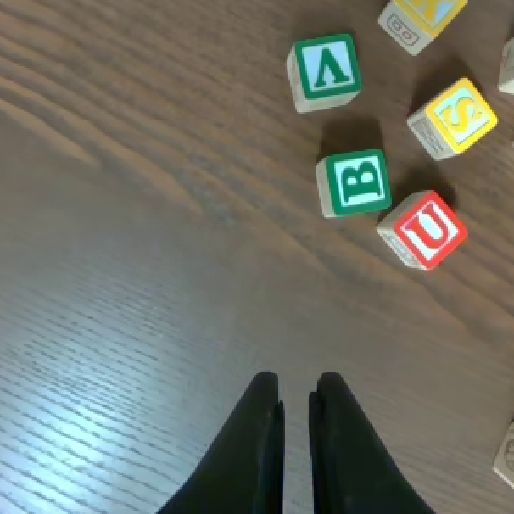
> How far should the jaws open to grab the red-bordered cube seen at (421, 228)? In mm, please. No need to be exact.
I'd put it at 35 mm.
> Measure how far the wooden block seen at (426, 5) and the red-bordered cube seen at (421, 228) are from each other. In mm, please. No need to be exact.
Just about 115 mm.
